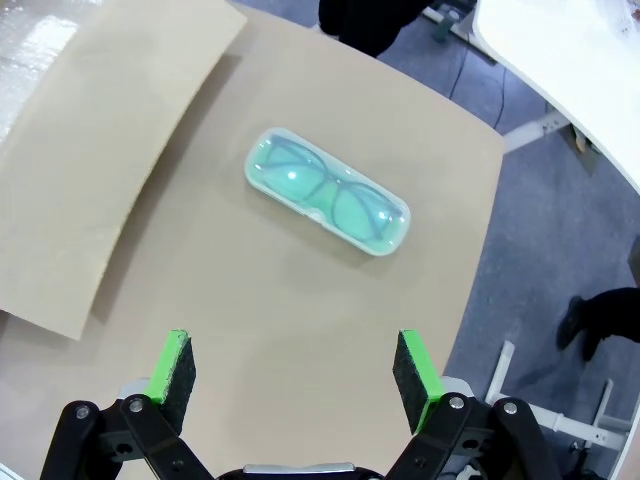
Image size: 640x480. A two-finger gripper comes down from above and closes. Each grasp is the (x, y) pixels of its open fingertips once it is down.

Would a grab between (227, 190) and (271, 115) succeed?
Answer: No

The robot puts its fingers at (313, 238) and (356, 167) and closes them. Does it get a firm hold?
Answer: Yes

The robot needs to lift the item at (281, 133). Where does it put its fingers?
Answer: [[308, 238], [345, 159]]

